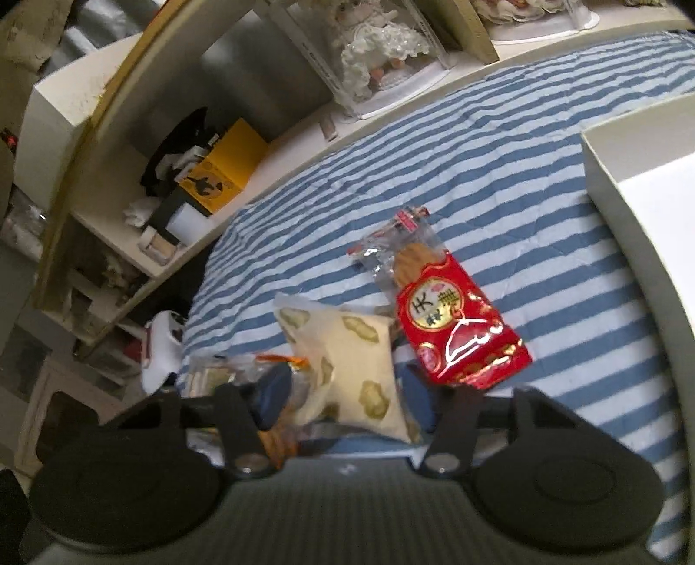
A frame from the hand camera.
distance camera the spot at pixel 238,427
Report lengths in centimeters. 6.9
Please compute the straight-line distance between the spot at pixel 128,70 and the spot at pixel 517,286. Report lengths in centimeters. 47.6
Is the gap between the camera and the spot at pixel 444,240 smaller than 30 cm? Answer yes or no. Yes
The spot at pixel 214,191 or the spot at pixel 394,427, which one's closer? spot at pixel 394,427
